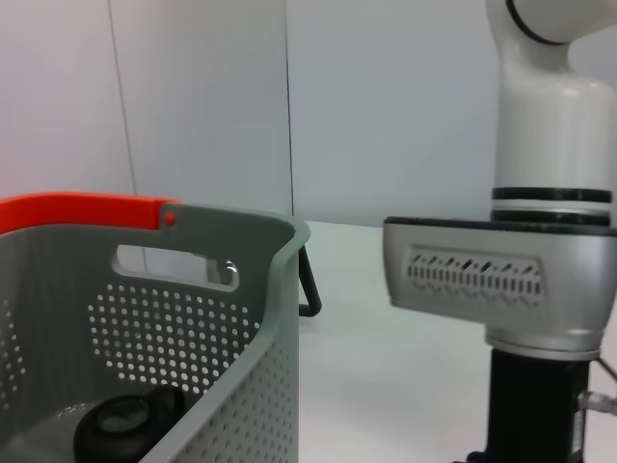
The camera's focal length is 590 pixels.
Question: Which has the larger depth value, point (610, 63) or point (370, 134)? Reply in plain English.
Answer: When point (610, 63) and point (370, 134) are compared by camera distance, the farther is point (370, 134).

Question: Which has the larger depth value, point (290, 203) or point (79, 177)? Reply in plain English.
Answer: When point (290, 203) and point (79, 177) are compared by camera distance, the farther is point (290, 203).

Question: Which has the larger depth value, point (40, 119) or point (314, 122)? Reply in plain English.
Answer: When point (40, 119) and point (314, 122) are compared by camera distance, the farther is point (314, 122).

Question: how far is it point (40, 119) to point (610, 63)
Reply in plain English.
Answer: As the crow flies, point (40, 119) to point (610, 63) is 72.6 cm.

Question: Depth estimate for point (45, 278), please. Reply in plain English.
Answer: From the lens, point (45, 278) is about 46.9 cm away.

Question: How far are point (290, 203) and point (370, 134) from each other? Reply in plain English.
Answer: The 3D distance between point (290, 203) and point (370, 134) comes to 18.6 cm.

